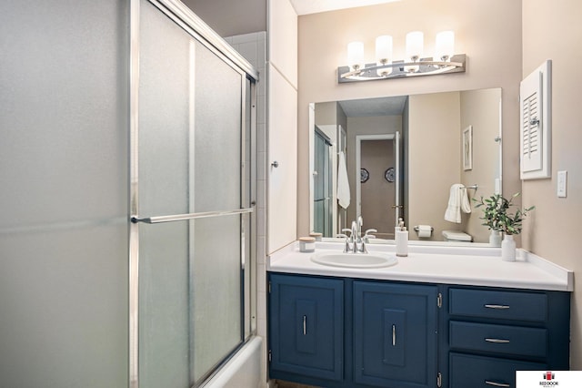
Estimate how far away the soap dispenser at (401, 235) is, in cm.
221.1
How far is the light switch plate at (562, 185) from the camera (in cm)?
158.6
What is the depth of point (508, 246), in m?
2.002
